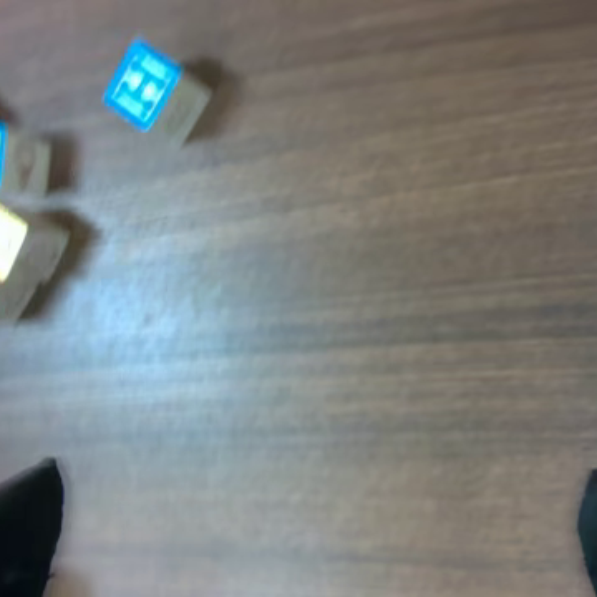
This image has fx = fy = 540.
Question: Distance, please: fingertips to the blue cube located at (148, 75). (Unit: cm) Just the number.
Answer: 20.9

